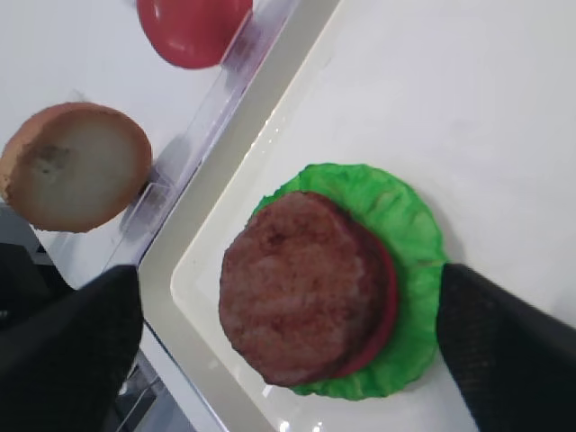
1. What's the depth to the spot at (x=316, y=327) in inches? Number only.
7.5
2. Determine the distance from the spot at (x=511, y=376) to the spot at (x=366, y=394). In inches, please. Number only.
5.4
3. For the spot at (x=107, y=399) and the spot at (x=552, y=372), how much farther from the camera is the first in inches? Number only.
1.1
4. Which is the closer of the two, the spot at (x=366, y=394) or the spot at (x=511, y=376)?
spot at (x=511, y=376)
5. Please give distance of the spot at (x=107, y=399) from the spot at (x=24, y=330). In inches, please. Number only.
1.0
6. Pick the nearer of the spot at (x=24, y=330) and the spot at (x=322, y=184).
spot at (x=24, y=330)
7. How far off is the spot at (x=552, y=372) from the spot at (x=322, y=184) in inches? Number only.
6.8
